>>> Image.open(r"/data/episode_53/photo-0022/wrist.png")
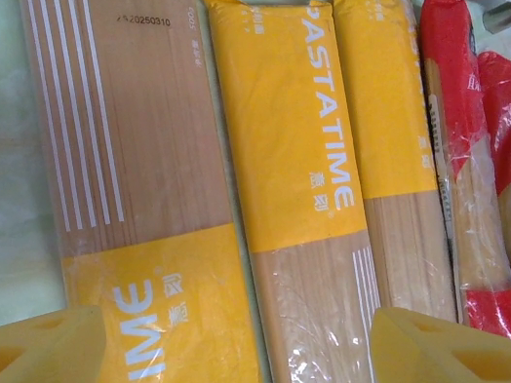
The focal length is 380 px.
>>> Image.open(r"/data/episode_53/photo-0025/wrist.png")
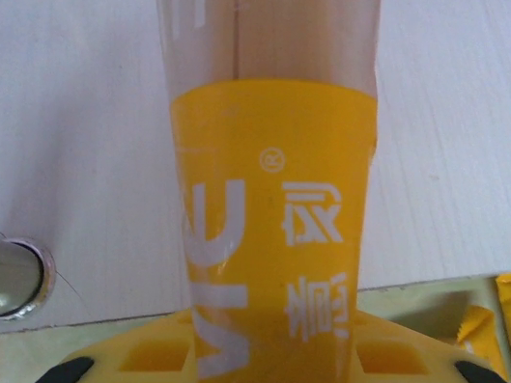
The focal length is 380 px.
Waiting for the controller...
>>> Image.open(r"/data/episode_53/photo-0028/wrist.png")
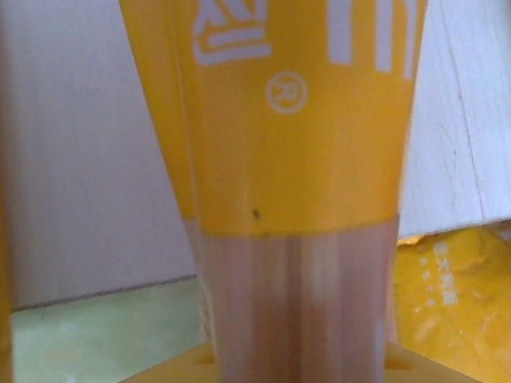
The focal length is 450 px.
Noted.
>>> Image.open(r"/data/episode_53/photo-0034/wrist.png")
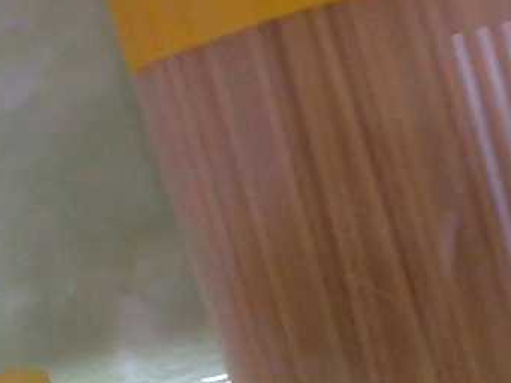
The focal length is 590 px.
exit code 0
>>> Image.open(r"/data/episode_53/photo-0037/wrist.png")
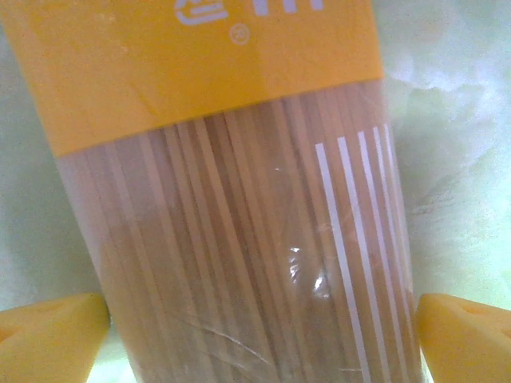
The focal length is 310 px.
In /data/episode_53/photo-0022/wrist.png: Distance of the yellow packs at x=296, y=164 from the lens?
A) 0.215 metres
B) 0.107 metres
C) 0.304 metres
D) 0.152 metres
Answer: A
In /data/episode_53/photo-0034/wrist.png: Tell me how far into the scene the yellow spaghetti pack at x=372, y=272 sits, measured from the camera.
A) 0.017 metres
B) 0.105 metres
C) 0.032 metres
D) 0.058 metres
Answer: B
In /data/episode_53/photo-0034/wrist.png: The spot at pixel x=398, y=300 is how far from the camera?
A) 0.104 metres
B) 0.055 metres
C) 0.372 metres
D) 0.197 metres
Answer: A
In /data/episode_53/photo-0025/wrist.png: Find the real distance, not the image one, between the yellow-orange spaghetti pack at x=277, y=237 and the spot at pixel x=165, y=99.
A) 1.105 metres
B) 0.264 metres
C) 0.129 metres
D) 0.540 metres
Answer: C
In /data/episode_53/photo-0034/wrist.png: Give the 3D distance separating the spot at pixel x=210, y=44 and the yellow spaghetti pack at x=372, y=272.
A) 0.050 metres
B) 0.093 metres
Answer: A
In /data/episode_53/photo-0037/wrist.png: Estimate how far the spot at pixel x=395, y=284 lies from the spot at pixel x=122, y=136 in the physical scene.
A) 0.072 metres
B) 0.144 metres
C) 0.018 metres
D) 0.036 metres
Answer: A
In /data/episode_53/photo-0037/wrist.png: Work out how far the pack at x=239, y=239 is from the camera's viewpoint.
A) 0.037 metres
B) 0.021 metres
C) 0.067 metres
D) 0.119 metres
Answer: C
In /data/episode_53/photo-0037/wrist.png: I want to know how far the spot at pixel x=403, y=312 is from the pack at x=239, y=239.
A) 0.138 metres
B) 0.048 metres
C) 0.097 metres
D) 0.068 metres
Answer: B
